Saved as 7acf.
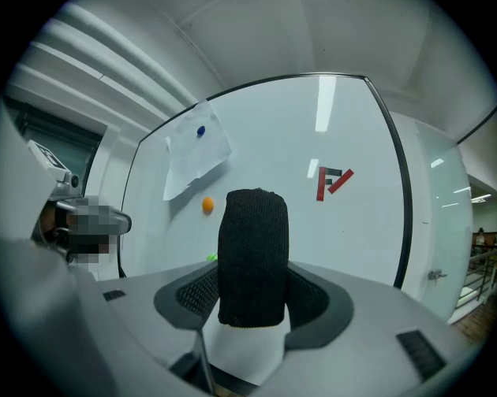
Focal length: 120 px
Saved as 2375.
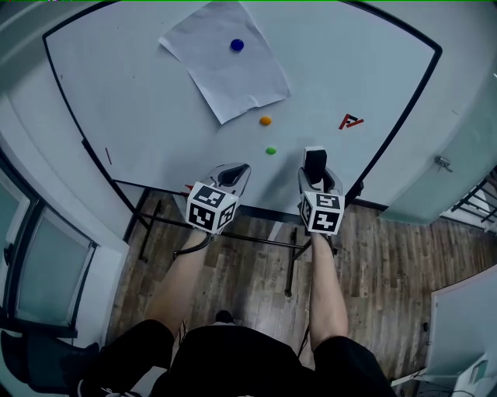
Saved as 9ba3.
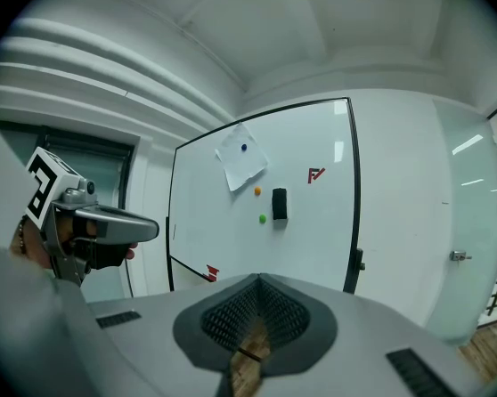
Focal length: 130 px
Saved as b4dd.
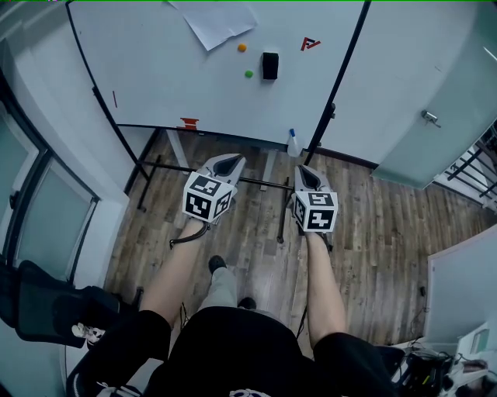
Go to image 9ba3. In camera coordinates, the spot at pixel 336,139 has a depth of 41cm.
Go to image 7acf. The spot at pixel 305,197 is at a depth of 18cm.
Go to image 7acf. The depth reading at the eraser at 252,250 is 9cm.
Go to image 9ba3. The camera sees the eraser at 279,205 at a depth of 47cm.
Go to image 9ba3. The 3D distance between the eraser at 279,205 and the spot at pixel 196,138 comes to 79cm.
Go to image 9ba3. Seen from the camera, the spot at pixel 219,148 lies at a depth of 72cm.
